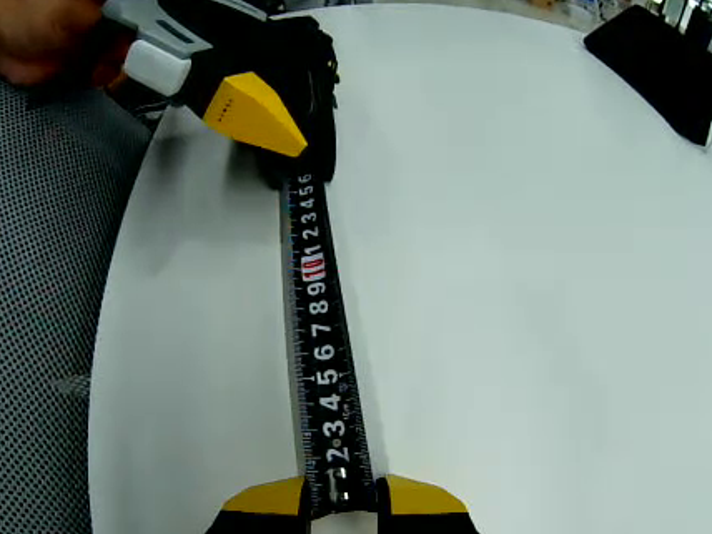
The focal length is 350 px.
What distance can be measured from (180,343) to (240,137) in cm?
10.4

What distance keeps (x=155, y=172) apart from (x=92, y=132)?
80mm

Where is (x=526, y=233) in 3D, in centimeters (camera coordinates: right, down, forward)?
(9.5, -2.0, 18.1)

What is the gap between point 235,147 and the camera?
22.5 cm

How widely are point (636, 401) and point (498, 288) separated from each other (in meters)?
0.100

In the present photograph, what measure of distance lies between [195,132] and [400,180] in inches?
6.46

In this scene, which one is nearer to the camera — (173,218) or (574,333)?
(574,333)

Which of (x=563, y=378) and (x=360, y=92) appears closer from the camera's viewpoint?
(x=563, y=378)

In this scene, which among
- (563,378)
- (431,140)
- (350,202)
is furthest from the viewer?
(431,140)

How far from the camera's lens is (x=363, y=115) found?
237 millimetres

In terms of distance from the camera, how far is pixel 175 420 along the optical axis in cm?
13.3

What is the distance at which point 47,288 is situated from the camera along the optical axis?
0.522 feet

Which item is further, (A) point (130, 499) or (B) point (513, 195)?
(B) point (513, 195)

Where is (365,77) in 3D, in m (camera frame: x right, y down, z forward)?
(0.009, -0.162, 0.268)

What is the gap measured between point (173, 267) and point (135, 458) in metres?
0.103

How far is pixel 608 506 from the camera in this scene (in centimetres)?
10.4

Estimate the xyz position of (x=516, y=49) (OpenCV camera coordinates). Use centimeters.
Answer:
(18.4, -25.6, 31.9)

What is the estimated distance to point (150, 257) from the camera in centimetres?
18.0

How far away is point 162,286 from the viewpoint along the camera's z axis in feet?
0.554

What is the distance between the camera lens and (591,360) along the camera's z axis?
0.467ft

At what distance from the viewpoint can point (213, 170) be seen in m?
0.214

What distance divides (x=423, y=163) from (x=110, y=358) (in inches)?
8.33

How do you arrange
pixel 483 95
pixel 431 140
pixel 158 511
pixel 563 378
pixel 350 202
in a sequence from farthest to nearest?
pixel 483 95, pixel 431 140, pixel 350 202, pixel 563 378, pixel 158 511
